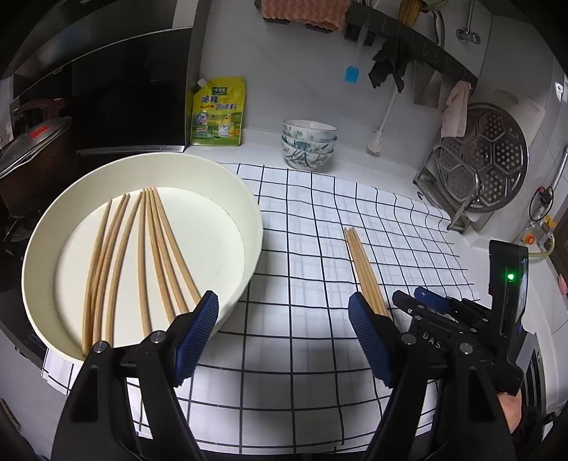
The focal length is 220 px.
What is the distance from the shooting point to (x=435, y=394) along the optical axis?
169mm

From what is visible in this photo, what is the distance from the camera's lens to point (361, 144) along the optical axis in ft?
1.730

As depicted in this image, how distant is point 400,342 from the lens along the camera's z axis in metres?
0.069

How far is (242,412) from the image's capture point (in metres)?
0.145

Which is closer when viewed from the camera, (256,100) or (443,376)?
(443,376)

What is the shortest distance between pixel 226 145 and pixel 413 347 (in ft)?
1.741

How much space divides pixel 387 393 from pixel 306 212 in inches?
11.59

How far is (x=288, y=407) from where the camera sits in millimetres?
157

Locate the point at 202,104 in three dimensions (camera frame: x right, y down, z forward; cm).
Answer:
(-19.1, -31.6, 41.7)

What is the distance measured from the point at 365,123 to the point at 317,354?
536 mm

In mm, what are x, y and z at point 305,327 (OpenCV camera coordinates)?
(23, 97, 222)

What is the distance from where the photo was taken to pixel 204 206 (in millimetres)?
285

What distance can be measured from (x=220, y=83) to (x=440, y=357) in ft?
1.894

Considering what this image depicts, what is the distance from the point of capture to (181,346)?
0.226ft

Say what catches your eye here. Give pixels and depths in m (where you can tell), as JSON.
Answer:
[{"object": "yellow detergent pouch", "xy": [218, 114], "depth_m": 0.440}, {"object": "lidded pot", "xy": [28, 142]}, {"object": "rack", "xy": [486, 156]}, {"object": "wide cream bowl", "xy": [254, 227], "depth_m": 0.214}]

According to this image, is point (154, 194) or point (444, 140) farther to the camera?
point (444, 140)

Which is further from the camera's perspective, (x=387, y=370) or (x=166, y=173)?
(x=166, y=173)

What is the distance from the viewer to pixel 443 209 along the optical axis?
47.2 cm
